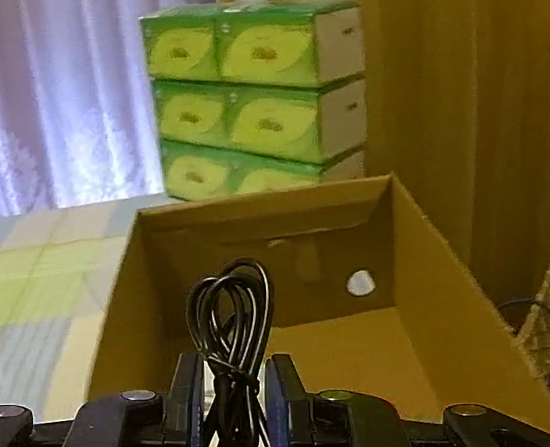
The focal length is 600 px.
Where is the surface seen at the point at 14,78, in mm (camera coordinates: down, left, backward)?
(-398, 710, -1518)

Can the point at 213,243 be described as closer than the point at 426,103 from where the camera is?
Yes

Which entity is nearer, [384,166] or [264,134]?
[264,134]

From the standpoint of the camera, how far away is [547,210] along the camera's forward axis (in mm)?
971

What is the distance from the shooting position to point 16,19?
1461mm

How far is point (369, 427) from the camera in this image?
0.087 metres

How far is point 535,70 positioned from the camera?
86.0 centimetres

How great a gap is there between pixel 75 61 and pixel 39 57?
10.7cm

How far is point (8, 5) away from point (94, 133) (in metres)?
0.435

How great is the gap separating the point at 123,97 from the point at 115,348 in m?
1.351

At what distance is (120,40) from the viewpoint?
151.9cm

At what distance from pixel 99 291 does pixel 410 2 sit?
0.553m

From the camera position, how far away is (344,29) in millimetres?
614

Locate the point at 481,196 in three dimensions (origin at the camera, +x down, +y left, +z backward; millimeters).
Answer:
(-43, -332, -933)

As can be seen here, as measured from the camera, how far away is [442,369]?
405mm

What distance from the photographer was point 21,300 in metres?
0.611

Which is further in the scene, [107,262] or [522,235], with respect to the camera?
[522,235]
